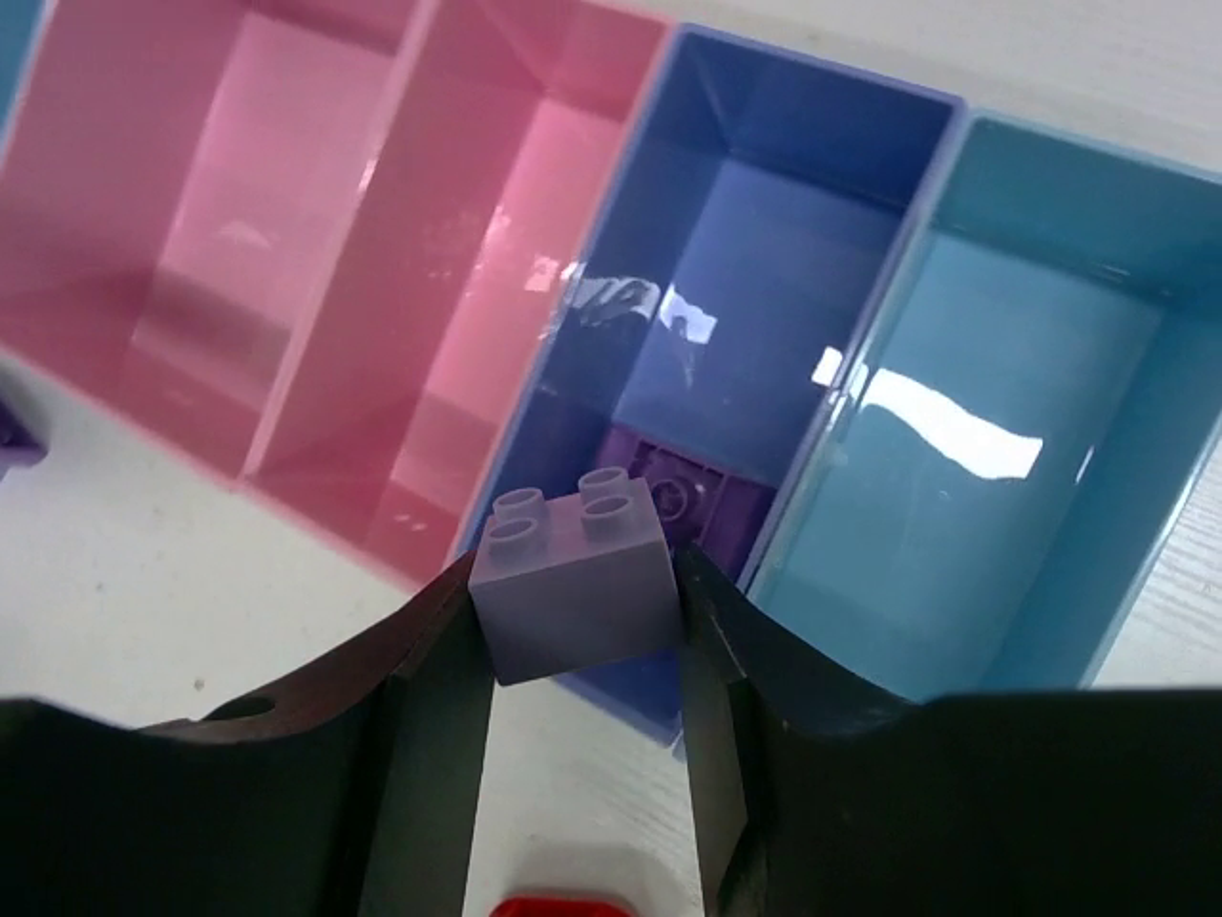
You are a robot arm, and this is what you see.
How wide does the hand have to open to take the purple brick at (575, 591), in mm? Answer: Approximately 31 millimeters
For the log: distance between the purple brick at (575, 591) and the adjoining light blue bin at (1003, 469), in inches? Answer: Approximately 6.6 inches
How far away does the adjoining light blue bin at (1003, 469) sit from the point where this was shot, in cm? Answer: Approximately 22.7 centimeters
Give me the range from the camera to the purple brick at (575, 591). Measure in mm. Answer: Approximately 118 millimeters
